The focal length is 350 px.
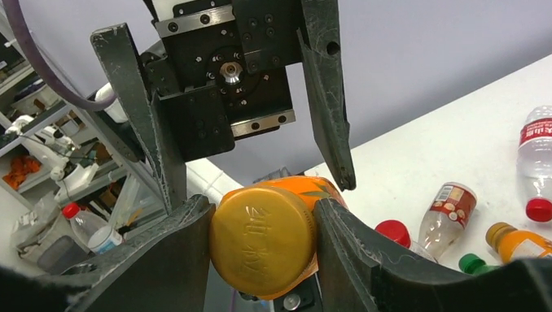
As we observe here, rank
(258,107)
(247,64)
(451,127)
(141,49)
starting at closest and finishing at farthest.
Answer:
(247,64) < (258,107) < (141,49) < (451,127)

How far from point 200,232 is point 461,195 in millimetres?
528

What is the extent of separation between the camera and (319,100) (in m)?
0.20

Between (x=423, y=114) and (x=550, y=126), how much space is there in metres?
0.31

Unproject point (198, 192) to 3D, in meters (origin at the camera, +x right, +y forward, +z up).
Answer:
(-0.124, 0.561, -0.058)

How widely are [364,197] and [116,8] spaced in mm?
593

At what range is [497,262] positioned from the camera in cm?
49.3

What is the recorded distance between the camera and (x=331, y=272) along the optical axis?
0.354 ft

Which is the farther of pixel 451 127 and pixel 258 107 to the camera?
pixel 451 127

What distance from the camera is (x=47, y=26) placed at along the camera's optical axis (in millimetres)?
649

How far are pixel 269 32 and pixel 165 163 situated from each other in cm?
10.1

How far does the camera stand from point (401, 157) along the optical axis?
741 mm

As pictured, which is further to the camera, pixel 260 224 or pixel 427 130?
pixel 427 130

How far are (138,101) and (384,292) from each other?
180 mm

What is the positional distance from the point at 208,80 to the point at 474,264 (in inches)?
17.30

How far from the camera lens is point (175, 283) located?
0.286 feet

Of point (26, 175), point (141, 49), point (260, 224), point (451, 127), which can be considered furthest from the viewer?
point (26, 175)

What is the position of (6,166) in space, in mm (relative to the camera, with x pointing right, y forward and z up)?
(-2039, 2608, -77)

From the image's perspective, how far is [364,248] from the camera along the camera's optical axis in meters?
0.09

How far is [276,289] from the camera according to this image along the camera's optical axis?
125 mm

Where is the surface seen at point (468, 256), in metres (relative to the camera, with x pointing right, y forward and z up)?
(0.266, 0.486, -0.139)

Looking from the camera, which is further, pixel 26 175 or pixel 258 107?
pixel 26 175

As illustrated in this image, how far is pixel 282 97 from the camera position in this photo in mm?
252
